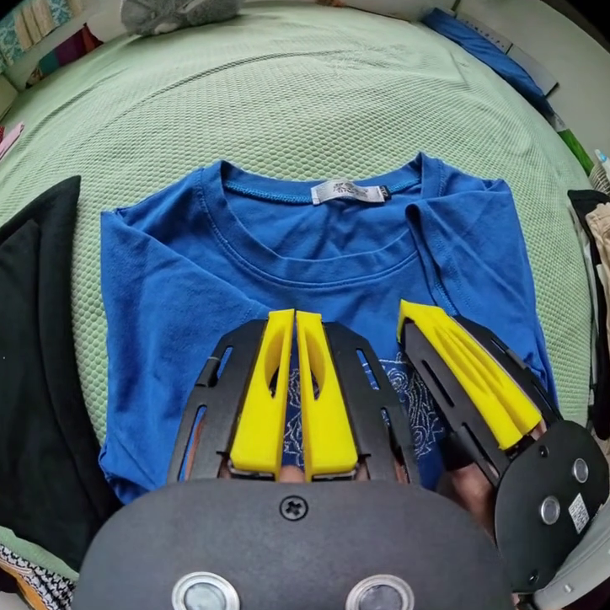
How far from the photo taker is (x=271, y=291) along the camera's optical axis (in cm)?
19.6

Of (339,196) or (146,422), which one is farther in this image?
(339,196)

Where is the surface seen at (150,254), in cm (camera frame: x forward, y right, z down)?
(17.9, -13.5, -4.7)

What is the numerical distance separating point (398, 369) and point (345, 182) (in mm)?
184

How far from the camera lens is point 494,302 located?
20.1 cm

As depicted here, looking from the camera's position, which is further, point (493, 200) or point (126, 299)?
point (493, 200)

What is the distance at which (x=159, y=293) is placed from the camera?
0.176 meters

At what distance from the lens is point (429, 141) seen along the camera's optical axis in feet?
0.863

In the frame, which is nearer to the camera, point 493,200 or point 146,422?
point 146,422

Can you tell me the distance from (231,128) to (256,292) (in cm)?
21.7

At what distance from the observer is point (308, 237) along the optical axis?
208mm

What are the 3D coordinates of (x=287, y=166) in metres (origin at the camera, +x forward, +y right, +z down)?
(0.228, -0.017, -0.147)

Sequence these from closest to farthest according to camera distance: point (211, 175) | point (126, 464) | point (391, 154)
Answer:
1. point (126, 464)
2. point (211, 175)
3. point (391, 154)

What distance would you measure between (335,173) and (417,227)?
0.101 meters

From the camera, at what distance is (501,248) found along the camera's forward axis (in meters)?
0.207

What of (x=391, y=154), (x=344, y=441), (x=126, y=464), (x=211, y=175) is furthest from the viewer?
(x=391, y=154)

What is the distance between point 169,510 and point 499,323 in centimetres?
28.6

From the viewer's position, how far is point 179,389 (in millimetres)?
164

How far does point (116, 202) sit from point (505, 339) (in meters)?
0.447

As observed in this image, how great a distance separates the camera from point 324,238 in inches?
8.30

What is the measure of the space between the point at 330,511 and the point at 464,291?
0.231 meters

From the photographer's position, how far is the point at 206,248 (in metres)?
0.196

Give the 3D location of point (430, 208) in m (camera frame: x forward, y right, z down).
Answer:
(0.207, 0.124, -0.098)
